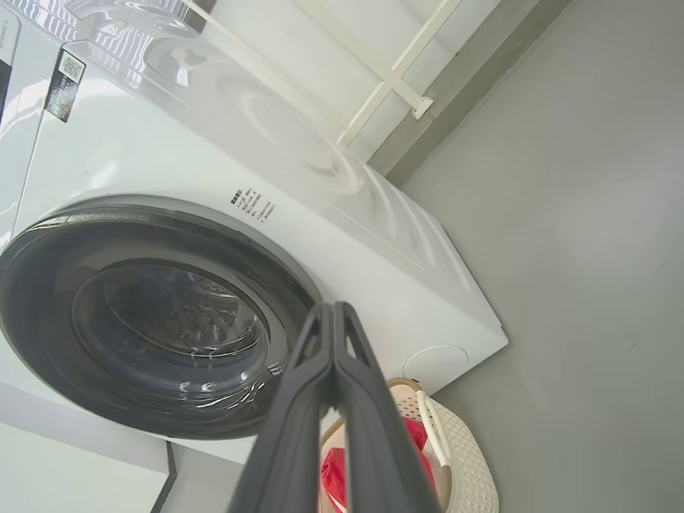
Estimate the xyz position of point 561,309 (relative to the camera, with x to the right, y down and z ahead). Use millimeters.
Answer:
(367, 90, 595)

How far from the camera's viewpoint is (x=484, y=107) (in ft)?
3.84

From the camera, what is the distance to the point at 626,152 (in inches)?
25.80

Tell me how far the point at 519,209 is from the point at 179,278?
0.73 metres

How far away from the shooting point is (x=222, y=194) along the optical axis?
408 millimetres

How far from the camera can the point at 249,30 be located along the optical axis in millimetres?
1143

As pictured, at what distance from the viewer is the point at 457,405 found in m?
0.67

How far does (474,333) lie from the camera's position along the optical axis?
56.5 centimetres

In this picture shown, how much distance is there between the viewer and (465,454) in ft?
1.61

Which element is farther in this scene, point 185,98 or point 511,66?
point 511,66

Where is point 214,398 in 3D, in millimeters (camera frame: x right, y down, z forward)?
(-230, 255, 597)

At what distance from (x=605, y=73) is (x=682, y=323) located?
63.7cm

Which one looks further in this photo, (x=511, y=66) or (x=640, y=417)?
(x=511, y=66)

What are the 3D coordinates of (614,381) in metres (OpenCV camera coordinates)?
(0.366, 0.168, 0.467)

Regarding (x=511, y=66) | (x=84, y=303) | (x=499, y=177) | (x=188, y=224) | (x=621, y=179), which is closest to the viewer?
(x=188, y=224)

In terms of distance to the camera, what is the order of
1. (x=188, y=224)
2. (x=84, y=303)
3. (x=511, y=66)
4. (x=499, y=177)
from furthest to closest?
(x=511, y=66) → (x=499, y=177) → (x=84, y=303) → (x=188, y=224)

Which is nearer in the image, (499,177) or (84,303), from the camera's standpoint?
(84,303)

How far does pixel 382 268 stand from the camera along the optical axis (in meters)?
0.48

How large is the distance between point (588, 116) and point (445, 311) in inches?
23.44

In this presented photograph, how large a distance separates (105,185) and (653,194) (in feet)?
2.57

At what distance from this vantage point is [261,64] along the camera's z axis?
121.2cm

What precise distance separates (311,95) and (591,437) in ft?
4.07

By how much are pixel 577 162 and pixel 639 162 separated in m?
0.13
